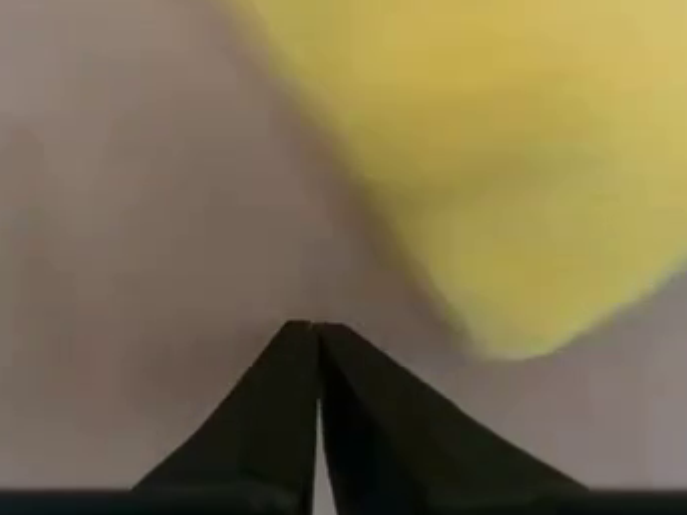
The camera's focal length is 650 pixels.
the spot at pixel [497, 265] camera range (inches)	4.5
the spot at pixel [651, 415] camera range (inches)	4.9
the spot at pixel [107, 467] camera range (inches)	4.2
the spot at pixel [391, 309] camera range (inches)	4.4
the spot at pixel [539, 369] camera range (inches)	4.7
